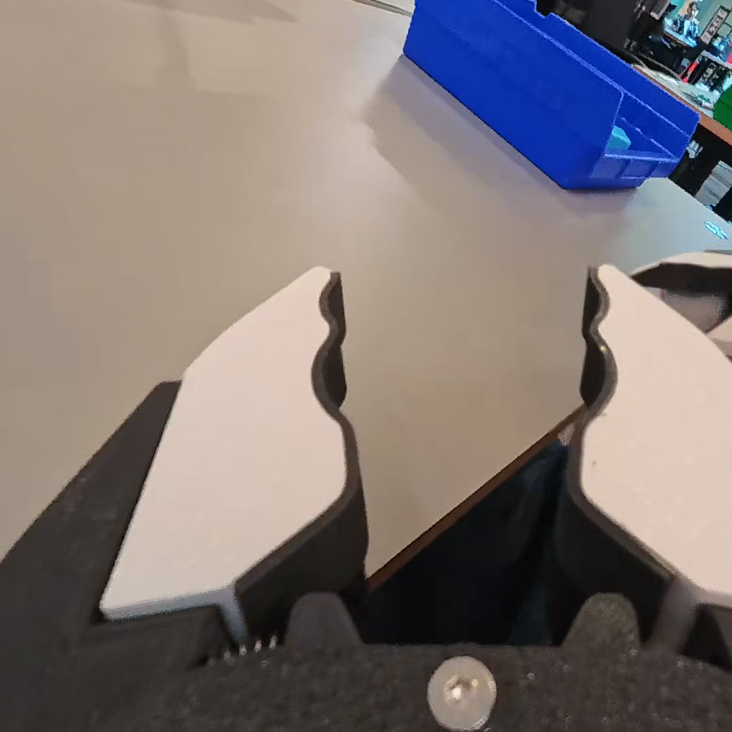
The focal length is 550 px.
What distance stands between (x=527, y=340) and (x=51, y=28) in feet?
1.073

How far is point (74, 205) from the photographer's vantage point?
246mm

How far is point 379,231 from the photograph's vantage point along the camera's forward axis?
1.039 feet

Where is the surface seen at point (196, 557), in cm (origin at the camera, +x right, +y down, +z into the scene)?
(-1.8, 2.2, 7.2)

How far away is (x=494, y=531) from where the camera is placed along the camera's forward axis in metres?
0.238

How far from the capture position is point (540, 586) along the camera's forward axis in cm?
23.8

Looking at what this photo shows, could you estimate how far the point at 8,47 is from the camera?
0.311 meters

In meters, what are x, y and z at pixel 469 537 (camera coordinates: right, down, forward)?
(0.046, 0.069, 0.229)

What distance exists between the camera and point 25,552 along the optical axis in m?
0.076

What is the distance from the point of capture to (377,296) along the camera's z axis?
0.898 feet

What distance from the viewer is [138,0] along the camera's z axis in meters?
0.418

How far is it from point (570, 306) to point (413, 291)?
0.118 metres

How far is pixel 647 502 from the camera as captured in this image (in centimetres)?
6.7

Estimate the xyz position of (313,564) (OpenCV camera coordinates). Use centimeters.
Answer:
(-0.5, 2.4, 7.4)
